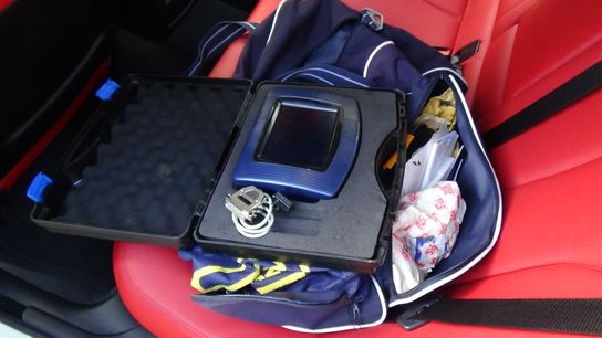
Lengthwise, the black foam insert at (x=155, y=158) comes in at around 32 cm.
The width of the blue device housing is 17 cm.
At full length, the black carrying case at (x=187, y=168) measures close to 52 cm.
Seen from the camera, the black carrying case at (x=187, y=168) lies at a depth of 116 cm.
